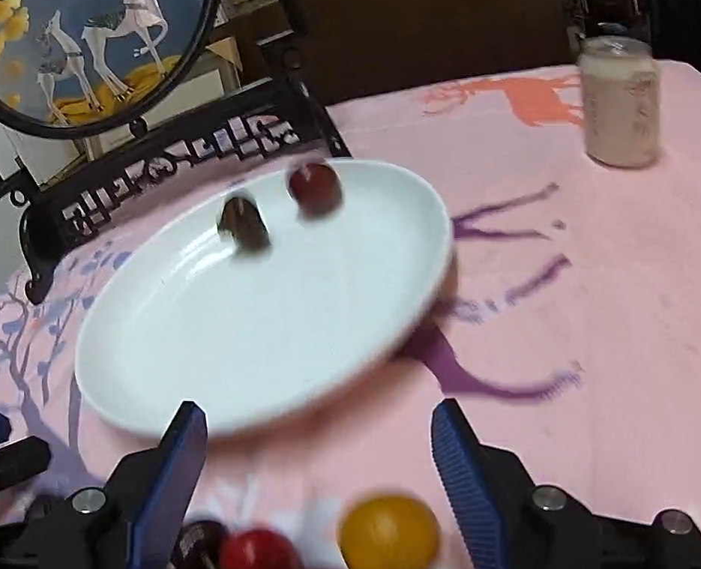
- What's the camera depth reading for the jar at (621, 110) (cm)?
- 27.1 centimetres.
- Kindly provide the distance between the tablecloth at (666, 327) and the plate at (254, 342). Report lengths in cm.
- 22.9 centimetres.
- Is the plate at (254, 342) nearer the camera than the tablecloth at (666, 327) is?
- No.
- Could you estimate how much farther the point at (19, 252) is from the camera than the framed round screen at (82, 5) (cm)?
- 83.2 centimetres.
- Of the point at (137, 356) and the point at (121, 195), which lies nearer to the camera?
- The point at (137, 356).
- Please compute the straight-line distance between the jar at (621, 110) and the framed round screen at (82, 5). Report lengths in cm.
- 49.2 centimetres.
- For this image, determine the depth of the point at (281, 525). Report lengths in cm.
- 18.0 centimetres.
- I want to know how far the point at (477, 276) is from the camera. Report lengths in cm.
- 26.0 centimetres.
